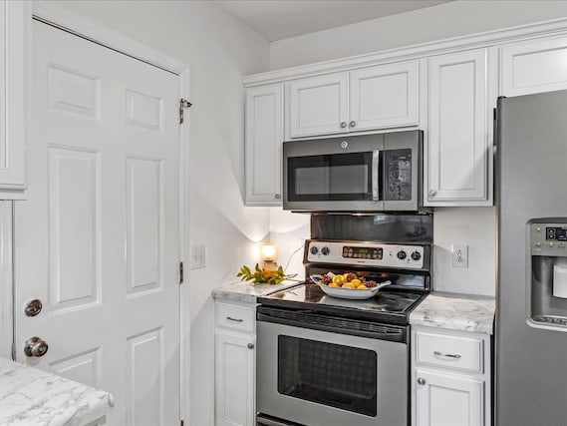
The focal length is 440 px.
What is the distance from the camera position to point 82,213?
1.77m

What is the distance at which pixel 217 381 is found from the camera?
99.0 inches

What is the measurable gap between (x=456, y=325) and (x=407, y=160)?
837 millimetres

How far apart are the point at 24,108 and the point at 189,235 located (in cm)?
122

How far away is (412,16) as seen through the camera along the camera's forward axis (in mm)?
2686

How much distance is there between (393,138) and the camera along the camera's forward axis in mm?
2284

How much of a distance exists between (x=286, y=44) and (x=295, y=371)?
2166 millimetres

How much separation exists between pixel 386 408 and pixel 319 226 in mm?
1186

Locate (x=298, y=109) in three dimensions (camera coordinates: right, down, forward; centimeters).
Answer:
(9, -62, 262)

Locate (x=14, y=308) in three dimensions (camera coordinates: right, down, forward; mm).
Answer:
(-952, 338, 1525)

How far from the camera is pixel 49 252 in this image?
165 centimetres

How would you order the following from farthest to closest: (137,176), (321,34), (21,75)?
1. (321,34)
2. (137,176)
3. (21,75)

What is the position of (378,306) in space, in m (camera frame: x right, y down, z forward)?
(0.46, 0.45, 2.15)

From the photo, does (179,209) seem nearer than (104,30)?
No

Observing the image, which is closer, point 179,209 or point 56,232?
point 56,232

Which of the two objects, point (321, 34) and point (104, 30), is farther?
point (321, 34)

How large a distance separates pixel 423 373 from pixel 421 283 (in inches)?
24.9

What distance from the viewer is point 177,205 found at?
2.25 meters

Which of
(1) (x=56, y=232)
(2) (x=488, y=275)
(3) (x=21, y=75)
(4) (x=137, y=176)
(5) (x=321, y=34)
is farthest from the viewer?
(5) (x=321, y=34)

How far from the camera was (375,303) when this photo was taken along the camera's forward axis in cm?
221

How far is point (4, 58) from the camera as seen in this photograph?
1158 millimetres

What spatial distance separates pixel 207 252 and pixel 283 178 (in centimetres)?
62

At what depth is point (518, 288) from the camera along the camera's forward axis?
5.38 feet
